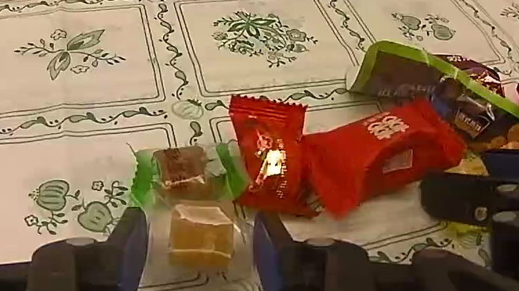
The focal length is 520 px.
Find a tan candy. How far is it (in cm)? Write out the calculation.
Pixel: (200, 245)
Edges: (200, 267), (206, 201)
Apparent size = sqrt((206 - 200)^2 + (267 - 201)^2) = 66 px
Real size: about 2.2 cm
Distance from the camera = focal length * real size / apparent size = 520 * 2.2 / 66 = 17.3 cm
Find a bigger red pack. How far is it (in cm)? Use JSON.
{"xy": [381, 152], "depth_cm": 18.4}
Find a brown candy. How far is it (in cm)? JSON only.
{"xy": [185, 169], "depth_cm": 18.9}
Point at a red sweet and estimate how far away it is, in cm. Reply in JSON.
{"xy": [271, 156], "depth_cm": 18.9}
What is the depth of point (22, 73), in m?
0.237
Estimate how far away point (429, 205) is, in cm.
18.4
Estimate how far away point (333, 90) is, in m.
0.245
